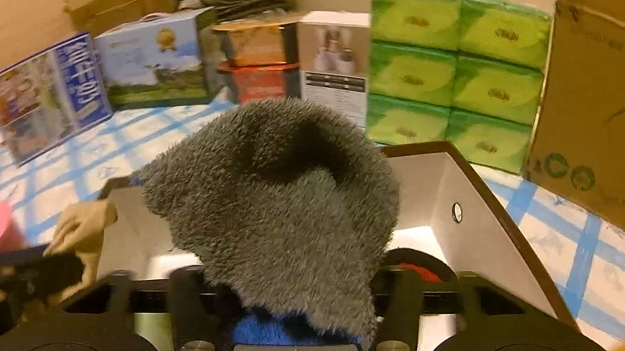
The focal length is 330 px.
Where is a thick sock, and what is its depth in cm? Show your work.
Location: (278, 204)
Endpoints: (240, 299), (305, 102)
Size in pixels = √((305 − 240)² + (299 − 102)²) = 207 px
Actual size ≈ 5.9 cm
Distance from the camera = focal length × actual size ÷ size in pixels = 330 × 5.9 ÷ 207 = 9.4 cm
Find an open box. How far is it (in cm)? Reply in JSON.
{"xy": [442, 186], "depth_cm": 31.9}
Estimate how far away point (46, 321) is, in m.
0.054
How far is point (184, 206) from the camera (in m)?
0.089
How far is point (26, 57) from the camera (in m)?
0.508
